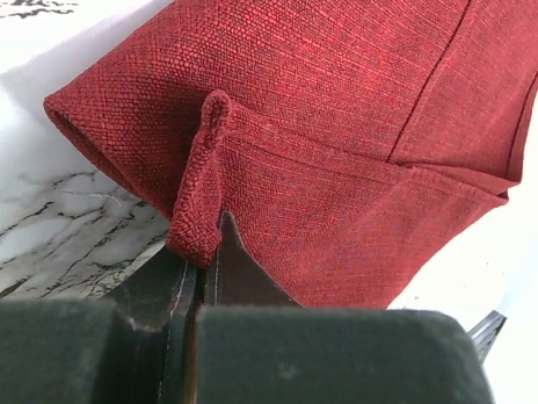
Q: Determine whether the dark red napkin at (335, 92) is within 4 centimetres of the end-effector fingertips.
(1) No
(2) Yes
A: 1
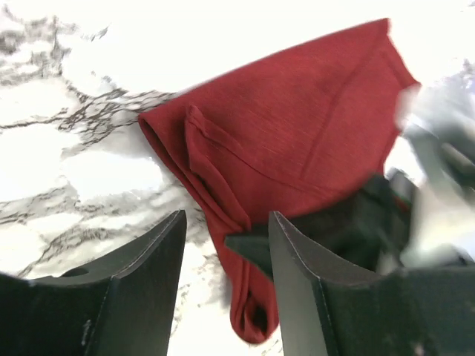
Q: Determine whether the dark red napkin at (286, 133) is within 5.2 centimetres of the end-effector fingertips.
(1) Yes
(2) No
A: 2
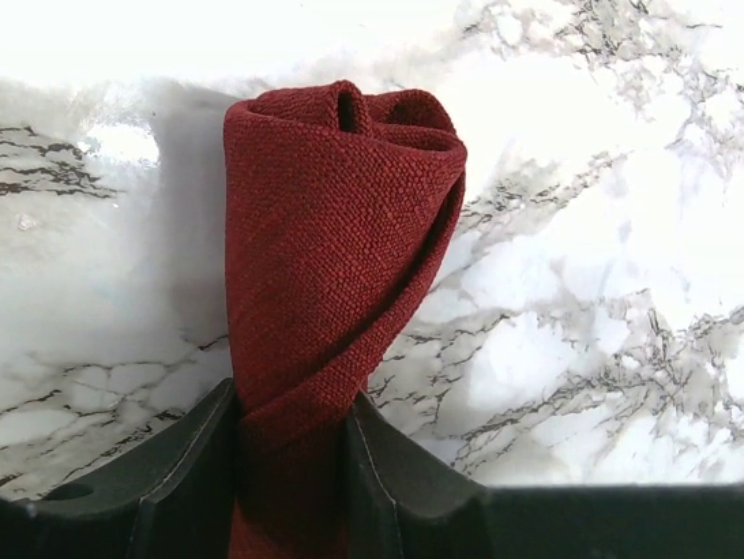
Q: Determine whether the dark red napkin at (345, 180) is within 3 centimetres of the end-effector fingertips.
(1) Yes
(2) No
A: 2
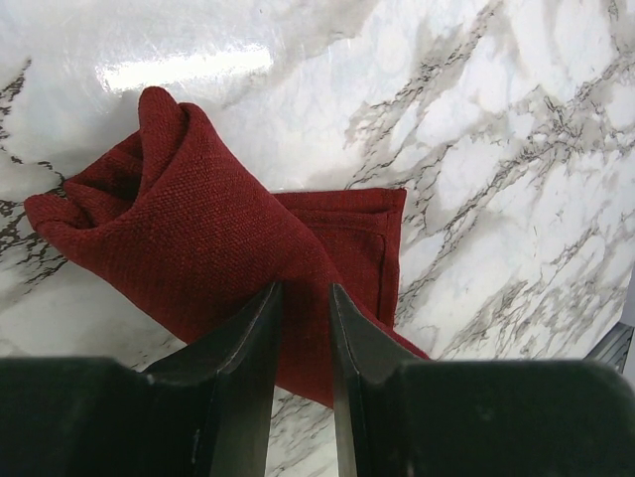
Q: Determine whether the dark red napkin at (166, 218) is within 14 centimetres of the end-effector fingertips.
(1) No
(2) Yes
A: 2
